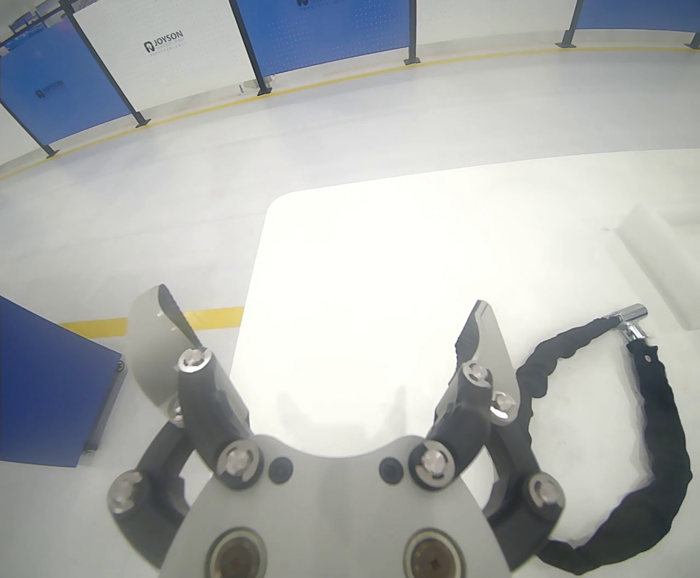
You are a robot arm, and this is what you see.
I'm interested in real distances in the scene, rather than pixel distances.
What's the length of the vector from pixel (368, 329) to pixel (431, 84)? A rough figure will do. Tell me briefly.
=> 2.5 metres
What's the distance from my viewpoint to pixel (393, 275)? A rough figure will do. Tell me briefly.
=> Around 0.4 metres.
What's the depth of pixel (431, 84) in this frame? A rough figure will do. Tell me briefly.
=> Maybe 2.0 metres.
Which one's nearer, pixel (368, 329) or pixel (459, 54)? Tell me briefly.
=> Pixel (368, 329).
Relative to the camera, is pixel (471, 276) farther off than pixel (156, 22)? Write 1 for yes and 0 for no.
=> 0
